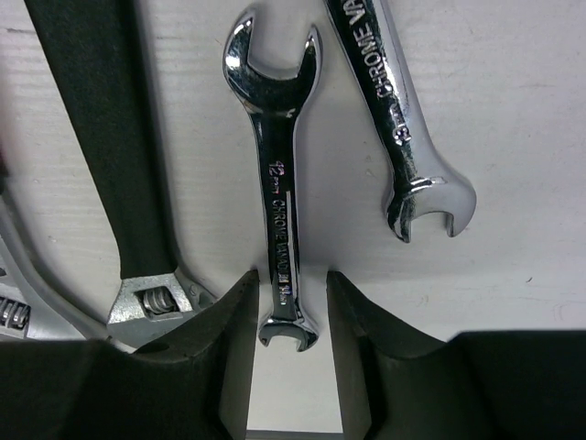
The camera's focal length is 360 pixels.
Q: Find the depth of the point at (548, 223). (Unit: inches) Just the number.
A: 4.9
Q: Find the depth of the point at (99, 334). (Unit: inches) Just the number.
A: 6.6
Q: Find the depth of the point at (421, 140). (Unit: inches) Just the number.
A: 4.1
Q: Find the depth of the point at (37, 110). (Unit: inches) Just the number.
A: 4.0
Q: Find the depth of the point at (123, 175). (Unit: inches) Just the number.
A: 4.2
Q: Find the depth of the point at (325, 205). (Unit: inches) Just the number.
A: 4.8
